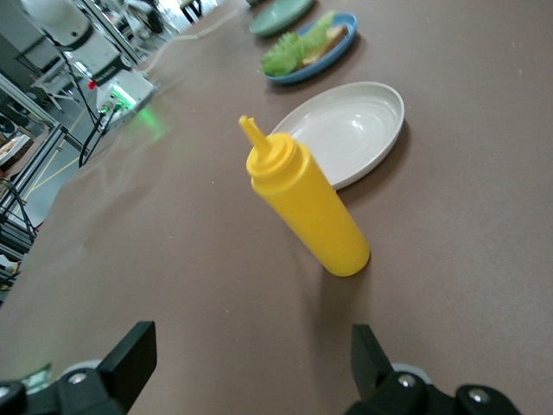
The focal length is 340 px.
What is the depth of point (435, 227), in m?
0.295
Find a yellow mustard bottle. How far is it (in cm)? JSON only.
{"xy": [289, 179], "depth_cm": 21.6}
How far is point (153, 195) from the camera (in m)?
0.631
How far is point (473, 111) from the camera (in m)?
0.356
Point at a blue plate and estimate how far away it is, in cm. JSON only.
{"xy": [342, 19], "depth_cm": 64.4}
